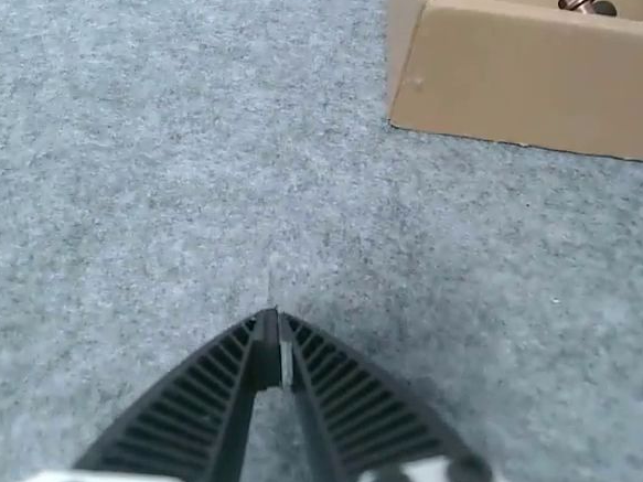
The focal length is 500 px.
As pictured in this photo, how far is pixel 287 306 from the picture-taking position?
0.190m

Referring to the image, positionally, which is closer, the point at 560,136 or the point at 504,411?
the point at 504,411

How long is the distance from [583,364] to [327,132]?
0.147 metres

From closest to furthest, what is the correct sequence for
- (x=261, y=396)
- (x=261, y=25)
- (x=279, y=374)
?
(x=279, y=374), (x=261, y=396), (x=261, y=25)

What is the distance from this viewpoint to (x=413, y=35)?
0.205 meters

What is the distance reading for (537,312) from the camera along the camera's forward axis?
202mm

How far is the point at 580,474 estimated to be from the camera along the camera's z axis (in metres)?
0.172

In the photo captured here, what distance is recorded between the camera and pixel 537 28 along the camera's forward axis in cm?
19.6

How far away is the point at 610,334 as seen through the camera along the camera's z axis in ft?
0.658

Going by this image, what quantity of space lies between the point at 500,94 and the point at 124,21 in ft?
0.647

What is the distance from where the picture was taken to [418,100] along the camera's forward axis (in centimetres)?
23.1

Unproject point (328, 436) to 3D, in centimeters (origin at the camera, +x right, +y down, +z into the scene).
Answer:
(0.1, 3.4, 8.7)

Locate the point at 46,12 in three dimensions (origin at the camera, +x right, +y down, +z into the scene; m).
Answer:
(-0.147, -0.122, 0.263)

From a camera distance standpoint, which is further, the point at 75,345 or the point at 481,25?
the point at 481,25

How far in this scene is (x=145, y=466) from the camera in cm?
7.9

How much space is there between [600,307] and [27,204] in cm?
23.7

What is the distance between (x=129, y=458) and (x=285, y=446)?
0.305 feet

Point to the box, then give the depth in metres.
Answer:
[521, 74], 0.215 metres
